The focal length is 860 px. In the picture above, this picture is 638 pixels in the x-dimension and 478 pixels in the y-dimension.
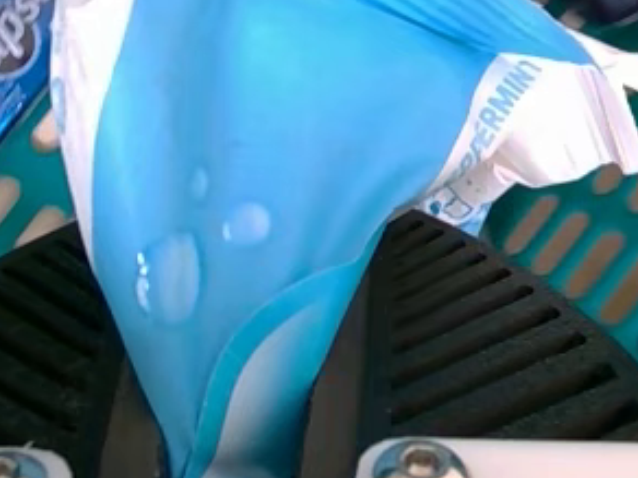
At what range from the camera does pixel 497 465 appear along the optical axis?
72mm

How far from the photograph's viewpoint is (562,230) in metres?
0.286

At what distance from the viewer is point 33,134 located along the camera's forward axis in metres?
0.288

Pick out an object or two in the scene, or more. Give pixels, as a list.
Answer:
- wet wipes pack (258,55)

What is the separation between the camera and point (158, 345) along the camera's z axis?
3.70 inches

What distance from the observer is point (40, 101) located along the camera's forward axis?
0.937ft

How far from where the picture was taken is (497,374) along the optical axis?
0.296 ft

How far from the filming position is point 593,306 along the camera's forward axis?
25.9cm
